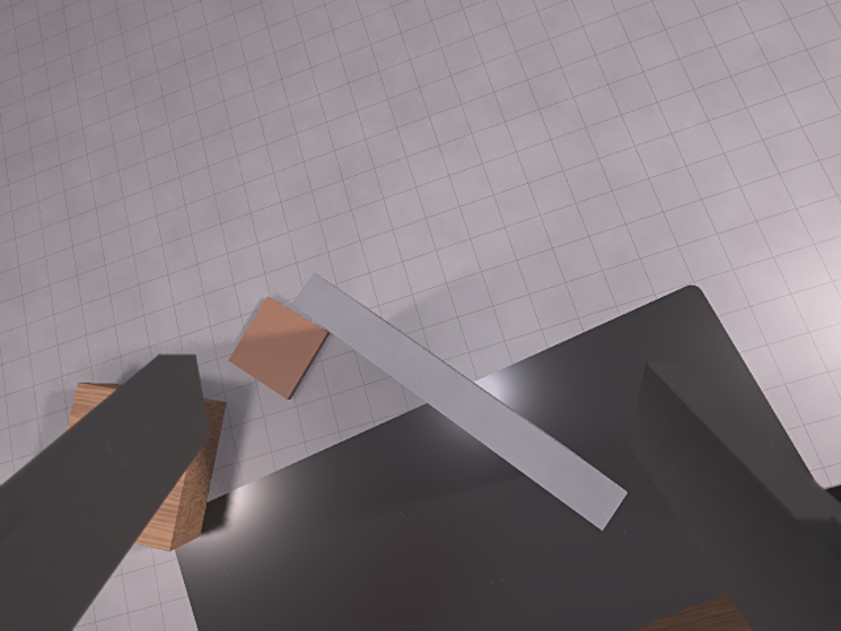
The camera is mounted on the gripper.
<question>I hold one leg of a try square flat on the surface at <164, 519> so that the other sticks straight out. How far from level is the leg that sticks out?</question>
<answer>90°</answer>
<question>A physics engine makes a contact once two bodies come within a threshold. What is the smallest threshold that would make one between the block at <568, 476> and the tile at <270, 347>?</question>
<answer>4.3 centimetres</answer>
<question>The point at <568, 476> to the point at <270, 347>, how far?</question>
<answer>31.8 centimetres</answer>
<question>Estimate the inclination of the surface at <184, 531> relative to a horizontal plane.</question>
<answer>90°</answer>
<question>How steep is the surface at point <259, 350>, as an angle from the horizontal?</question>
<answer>0°</answer>
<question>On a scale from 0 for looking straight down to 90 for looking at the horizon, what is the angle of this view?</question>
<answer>13°</answer>
